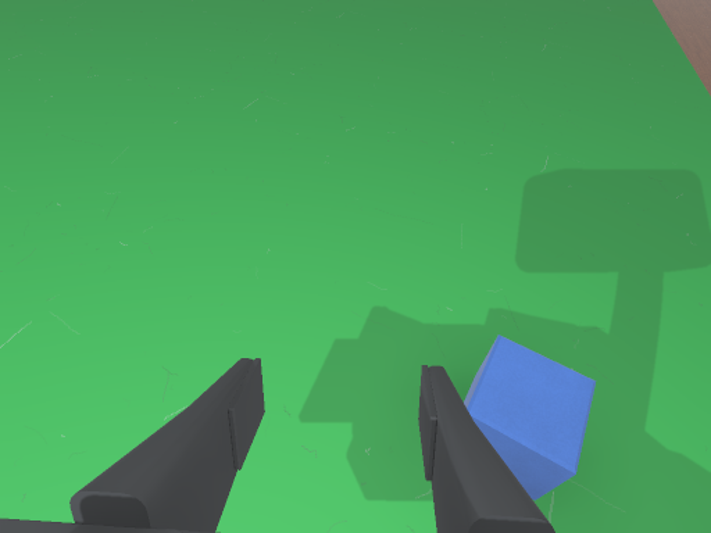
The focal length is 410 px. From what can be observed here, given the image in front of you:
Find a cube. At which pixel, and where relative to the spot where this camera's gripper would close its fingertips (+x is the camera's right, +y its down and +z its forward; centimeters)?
[531,414], offset (6.3, 1.5, 2.3)

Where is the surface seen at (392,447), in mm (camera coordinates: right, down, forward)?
(15, 72, 162)

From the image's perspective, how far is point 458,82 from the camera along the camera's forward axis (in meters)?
0.39

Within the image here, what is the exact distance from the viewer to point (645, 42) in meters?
0.48

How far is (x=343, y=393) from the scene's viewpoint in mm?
177

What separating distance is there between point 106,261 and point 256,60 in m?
0.27

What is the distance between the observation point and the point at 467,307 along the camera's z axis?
8.28 inches

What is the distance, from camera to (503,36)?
471mm

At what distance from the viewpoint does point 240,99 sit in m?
0.34

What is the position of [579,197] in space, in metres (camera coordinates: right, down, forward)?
(0.151, -0.046, 0.276)

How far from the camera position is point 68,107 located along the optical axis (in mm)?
323

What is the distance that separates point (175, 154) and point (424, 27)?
34.7cm

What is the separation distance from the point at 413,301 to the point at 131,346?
135 millimetres

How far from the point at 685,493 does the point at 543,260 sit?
121mm

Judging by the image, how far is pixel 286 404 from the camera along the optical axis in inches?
6.78

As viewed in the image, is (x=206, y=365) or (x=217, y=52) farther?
(x=217, y=52)

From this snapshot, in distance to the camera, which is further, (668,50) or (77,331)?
(668,50)

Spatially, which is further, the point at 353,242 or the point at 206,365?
the point at 353,242
